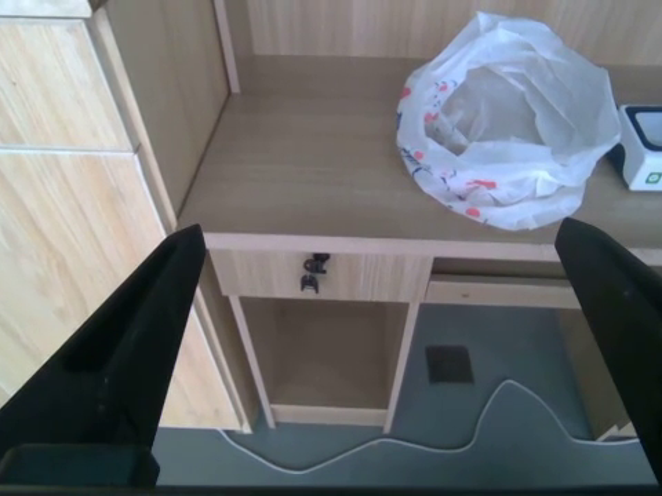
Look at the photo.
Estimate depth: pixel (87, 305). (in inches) 26.0in or so.
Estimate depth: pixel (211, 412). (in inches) 36.1in or so.
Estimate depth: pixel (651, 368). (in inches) 3.5in or so.
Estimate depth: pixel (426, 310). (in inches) 48.6in or so.
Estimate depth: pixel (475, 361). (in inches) 44.9in or so.
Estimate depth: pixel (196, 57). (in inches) 23.4in or so.
